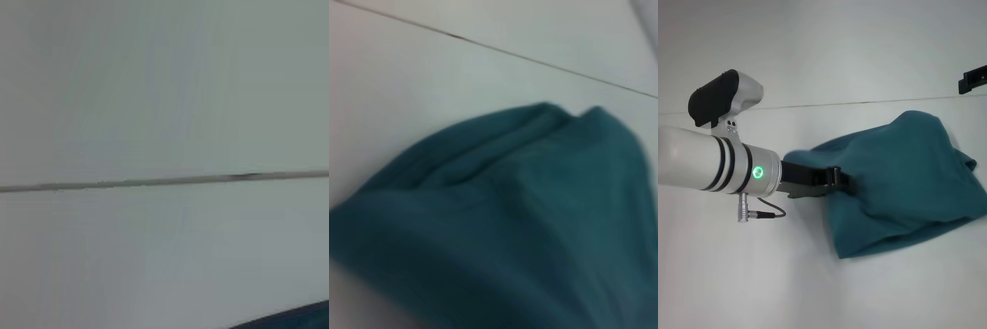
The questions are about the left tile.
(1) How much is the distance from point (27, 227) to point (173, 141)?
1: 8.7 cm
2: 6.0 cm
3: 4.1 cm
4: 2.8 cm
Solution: 1: 8.7 cm
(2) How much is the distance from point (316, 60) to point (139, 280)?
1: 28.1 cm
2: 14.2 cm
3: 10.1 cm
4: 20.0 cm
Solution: 2: 14.2 cm
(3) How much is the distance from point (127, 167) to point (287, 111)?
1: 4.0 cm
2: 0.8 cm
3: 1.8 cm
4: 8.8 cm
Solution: 4: 8.8 cm
